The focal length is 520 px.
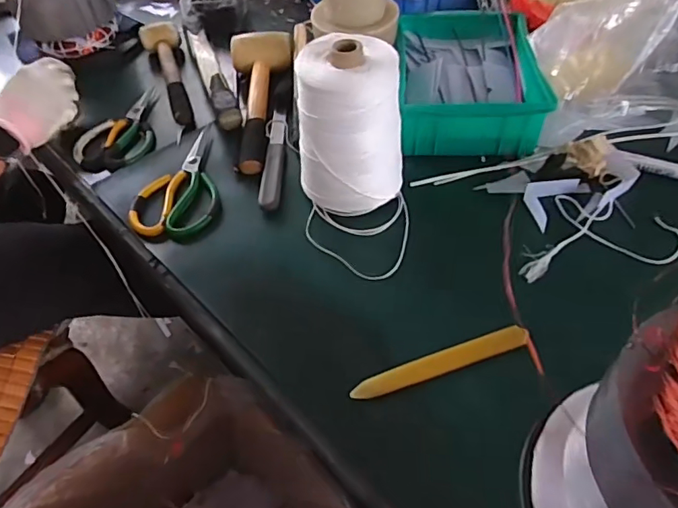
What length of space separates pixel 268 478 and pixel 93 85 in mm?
818

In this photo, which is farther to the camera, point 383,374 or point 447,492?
point 383,374

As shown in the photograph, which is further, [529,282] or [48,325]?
[48,325]

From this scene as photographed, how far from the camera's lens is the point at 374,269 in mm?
536

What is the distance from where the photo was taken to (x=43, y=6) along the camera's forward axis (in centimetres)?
81.6

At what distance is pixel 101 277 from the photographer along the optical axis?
0.884 meters

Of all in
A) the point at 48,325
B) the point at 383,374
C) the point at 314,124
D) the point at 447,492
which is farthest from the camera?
the point at 48,325

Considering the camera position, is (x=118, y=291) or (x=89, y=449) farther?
(x=118, y=291)

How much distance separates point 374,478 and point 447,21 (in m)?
0.643

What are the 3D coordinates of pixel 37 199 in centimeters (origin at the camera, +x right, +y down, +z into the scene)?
(-62.5, -11.2, 104.4)

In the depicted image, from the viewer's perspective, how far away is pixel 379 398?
43.8 centimetres

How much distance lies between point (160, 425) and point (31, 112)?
0.488m

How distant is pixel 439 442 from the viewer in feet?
1.323

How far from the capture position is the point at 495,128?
0.628 meters

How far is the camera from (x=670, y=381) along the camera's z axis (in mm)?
248

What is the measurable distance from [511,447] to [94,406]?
2.761ft

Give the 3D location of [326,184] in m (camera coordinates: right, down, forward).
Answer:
(-0.015, -0.074, 0.556)

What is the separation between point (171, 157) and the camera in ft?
2.238

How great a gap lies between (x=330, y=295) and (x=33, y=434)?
109.6 cm

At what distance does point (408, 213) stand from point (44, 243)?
0.590 meters

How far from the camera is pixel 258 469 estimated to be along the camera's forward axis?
1054 millimetres

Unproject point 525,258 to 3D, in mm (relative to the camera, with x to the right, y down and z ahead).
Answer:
(185, 5, 532)

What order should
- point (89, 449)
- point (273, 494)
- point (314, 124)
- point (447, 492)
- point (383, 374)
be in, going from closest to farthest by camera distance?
point (447, 492) < point (383, 374) < point (314, 124) < point (89, 449) < point (273, 494)
